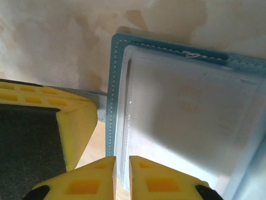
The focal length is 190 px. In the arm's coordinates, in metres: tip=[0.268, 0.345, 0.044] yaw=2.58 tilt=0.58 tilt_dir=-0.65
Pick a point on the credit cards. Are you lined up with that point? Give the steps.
Credit cards: pixel (185, 115)
Where the gripper would land: (144, 140)
Gap right in the image ≈ 0.020 m
Gap up in the image ≈ 0.023 m
Image right, in the arm's axes = (cos(yaw), sin(yaw)) = (cos(2.58), sin(2.58)) = (-0.846, 0.533)
Image up, in the arm's axes = (-sin(yaw), cos(yaw)) = (-0.533, -0.846)
Move = gap right × image right + gap up × image up = 0.020 × (-0.846, 0.533) + 0.023 × (-0.533, -0.846) = (-0.029, -0.009) m
New position = tip + move = (0.268, 0.345) + (-0.029, -0.009) = (0.239, 0.336) m
Distance to move = √((-0.029)² + (-0.009)²) = 0.030 m
Lined up (within 0.02 m)? 0.030 ≥ 0.02, so no
